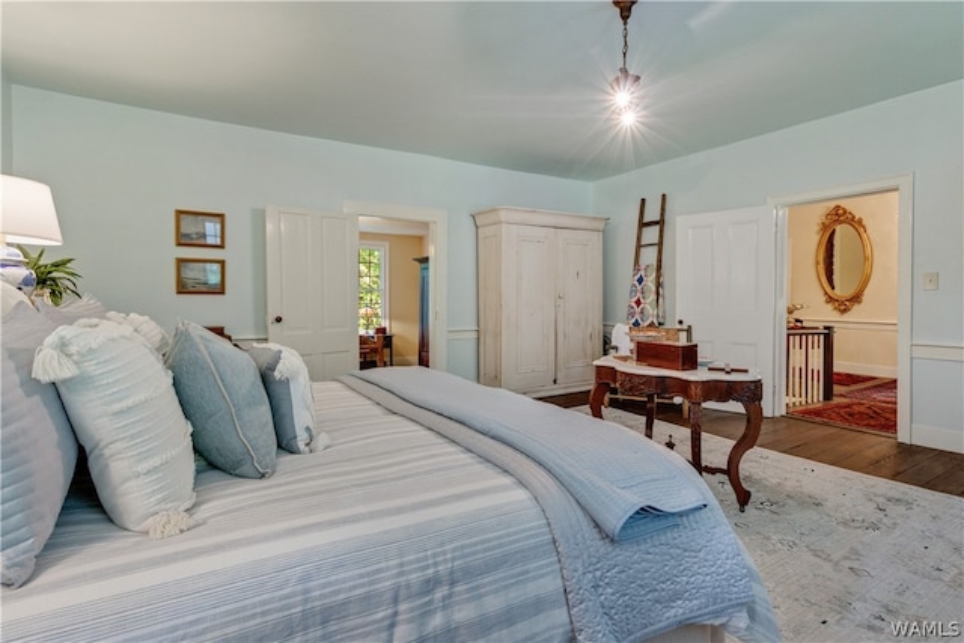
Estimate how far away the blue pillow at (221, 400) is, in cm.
119.1
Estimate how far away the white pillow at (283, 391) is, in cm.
139.5
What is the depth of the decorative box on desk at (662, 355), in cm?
262.7
